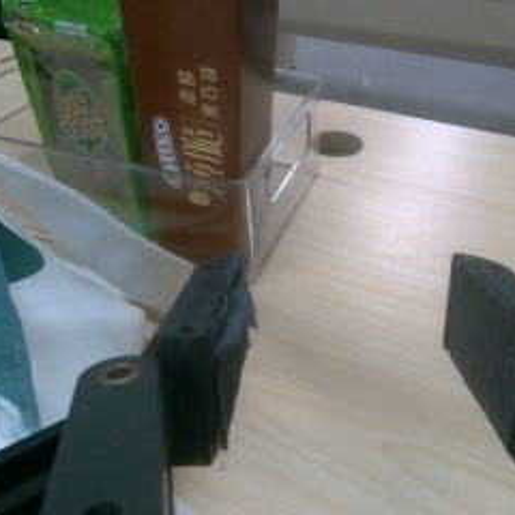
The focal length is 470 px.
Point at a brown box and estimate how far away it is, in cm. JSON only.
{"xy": [202, 41], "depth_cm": 19.8}
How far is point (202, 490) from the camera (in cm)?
20.5
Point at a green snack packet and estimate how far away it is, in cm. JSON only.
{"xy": [65, 35], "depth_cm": 24.6}
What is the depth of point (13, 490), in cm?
6.1
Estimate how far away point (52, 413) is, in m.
0.214
